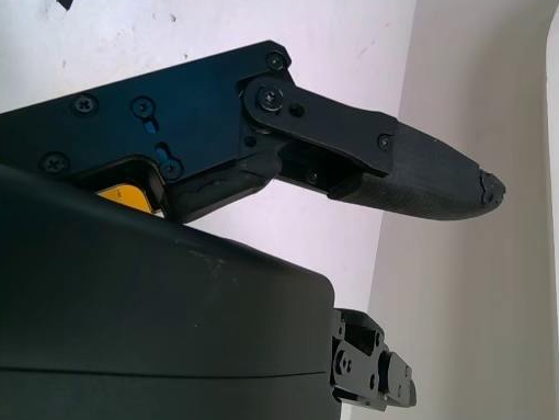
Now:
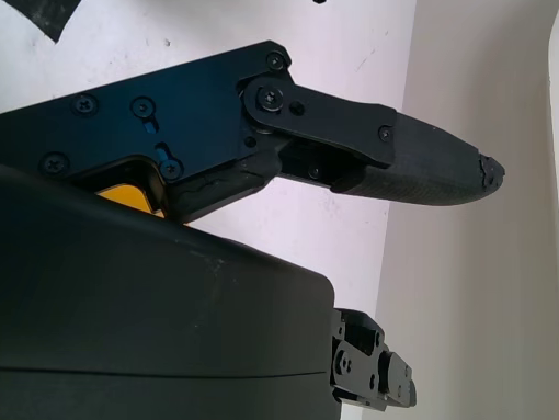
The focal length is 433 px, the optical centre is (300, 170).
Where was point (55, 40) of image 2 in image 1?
[66, 7]
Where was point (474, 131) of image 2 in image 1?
[471, 125]
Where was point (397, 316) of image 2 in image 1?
[390, 305]
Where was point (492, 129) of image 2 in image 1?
[489, 124]
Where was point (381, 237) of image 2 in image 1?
[377, 226]
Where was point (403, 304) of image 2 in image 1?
[397, 293]
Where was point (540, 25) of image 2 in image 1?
[540, 23]
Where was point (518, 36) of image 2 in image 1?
[518, 33]
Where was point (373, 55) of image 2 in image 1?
[373, 46]
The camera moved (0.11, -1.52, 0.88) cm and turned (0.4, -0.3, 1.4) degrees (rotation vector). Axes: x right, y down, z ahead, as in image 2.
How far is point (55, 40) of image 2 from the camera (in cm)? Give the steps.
In image 1: (66, 7)
Lens distortion: small
With the camera's turn undone = (66, 7) rotated by (-0.4, 0.3, -1.4) degrees = (66, 17)
Disparity in y = 17 - 40 = -23 px
Pixels from centre = 17 - 170 = -153 px
Depth = (focal length · move down - pixels from centre · move ahead) / disparity = (433 · (-1.52) - (-153) · 0.88) / (-23) = (-658.16 - (-134.64)) / (-23) = -523.52 / (-23) = 22.8 cm
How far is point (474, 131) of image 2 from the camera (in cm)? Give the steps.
In image 1: (471, 125)
Lens distortion: small
With the camera's turn undone = (471, 125) rotated by (-0.4, 0.3, -1.4) degrees = (472, 124)
Disparity in y = 124 - 131 = -7 px, too small to triangulate
Depth ≈ 85.5 cm
